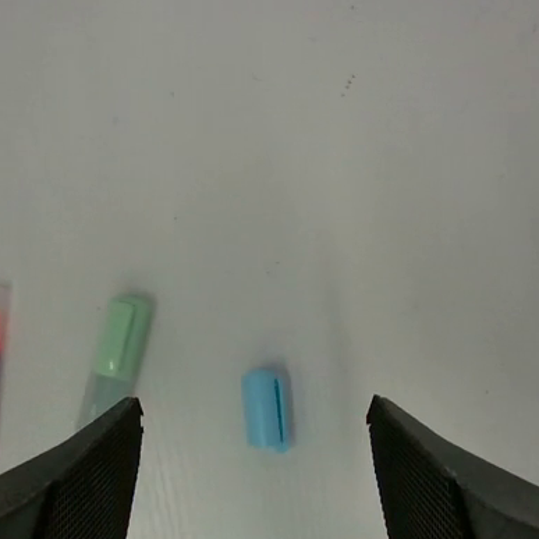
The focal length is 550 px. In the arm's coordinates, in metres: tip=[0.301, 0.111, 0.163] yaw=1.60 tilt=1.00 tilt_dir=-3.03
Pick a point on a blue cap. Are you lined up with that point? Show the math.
Blue cap: pixel (265, 386)
Where the gripper would land if lowered vertically: (292, 407)
Error right in the picture ≈ -0.013 m
Error up in the picture ≈ 0.011 m
Picture right, in the arm's axes = (cos(yaw), sin(yaw)) = (cos(1.60), sin(1.60)) = (-0.029, 1.000)
Picture up, in the arm's axes = (-sin(yaw), cos(yaw)) = (-1.000, -0.029)
Move = error right * picture right + error up * picture up = -0.013 * (-0.029, 1.000) + 0.011 * (-1.000, -0.029) = (-0.011, -0.013) m
Target = tip + move = (0.301, 0.111) + (-0.011, -0.013) = (0.290, 0.098) m
Distance to move = sqrt((-0.011)^2 + (-0.013)^2) = 0.017 m
Lined up (within 0.02 m)? 0.017 < 0.02, so yes
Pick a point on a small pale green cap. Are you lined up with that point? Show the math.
Small pale green cap: pixel (128, 319)
Where the gripper would land if lowered vertically: (292, 407)
Error right in the picture ≈ -0.087 m
Error up in the picture ≈ 0.049 m
Picture right, in the arm's axes = (cos(yaw), sin(yaw)) = (cos(1.60), sin(1.60)) = (-0.029, 1.000)
Picture up, in the arm's axes = (-sin(yaw), cos(yaw)) = (-1.000, -0.029)
Move = error right * picture right + error up * picture up = -0.087 * (-0.029, 1.000) + 0.049 * (-1.000, -0.029) = (-0.046, -0.088) m
Target = tip + move = (0.301, 0.111) + (-0.046, -0.088) = (0.255, 0.023) m
Distance to move = sqrt((-0.046)^2 + (-0.088)^2) = 0.099 m
Lined up (within 0.02 m)? 0.099 >= 0.02, so no
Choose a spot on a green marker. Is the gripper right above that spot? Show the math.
Green marker: pixel (119, 351)
Where the gripper would land if lowered vertically: (292, 407)
Error right in the picture ≈ -0.092 m
Error up in the picture ≈ 0.032 m
Picture right, in the arm's axes = (cos(yaw), sin(yaw)) = (cos(1.60), sin(1.60)) = (-0.029, 1.000)
Picture up, in the arm's axes = (-sin(yaw), cos(yaw)) = (-1.000, -0.029)
Move = error right * picture right + error up * picture up = -0.092 * (-0.029, 1.000) + 0.032 * (-1.000, -0.029) = (-0.029, -0.093) m
Target = tip + move = (0.301, 0.111) + (-0.029, -0.093) = (0.272, 0.018) m
Distance to move = sqrt((-0.029)^2 + (-0.093)^2) = 0.097 m
Lined up (within 0.02 m)? 0.097 >= 0.02, so no
